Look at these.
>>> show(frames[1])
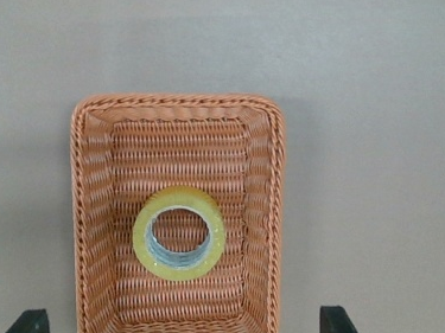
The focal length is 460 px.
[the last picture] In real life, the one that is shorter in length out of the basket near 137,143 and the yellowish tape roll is the yellowish tape roll.
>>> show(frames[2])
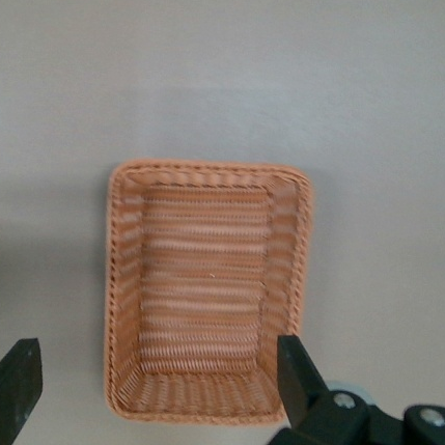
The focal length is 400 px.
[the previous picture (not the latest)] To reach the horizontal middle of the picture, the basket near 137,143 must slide right.
